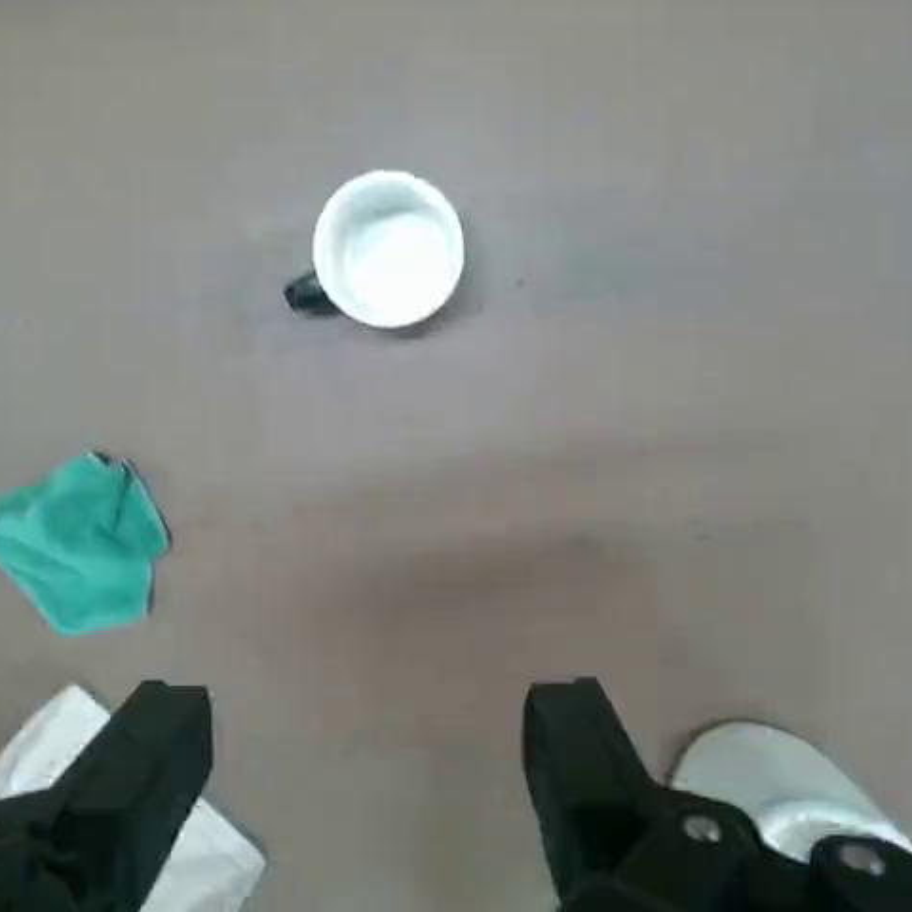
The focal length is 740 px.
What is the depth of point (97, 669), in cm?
60.5
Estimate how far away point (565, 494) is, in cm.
57.4
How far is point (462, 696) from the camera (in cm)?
60.2
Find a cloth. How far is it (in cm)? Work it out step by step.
Pixel: (78, 536)
Edges: (47, 479), (119, 623)
Apparent size = sqrt((119 - 47)^2 + (623 - 479)^2) = 161 px
True size: about 12.8 cm
Distance = focal length * true size / apparent size = 740 * 12.8 / 161 = 58.8 cm
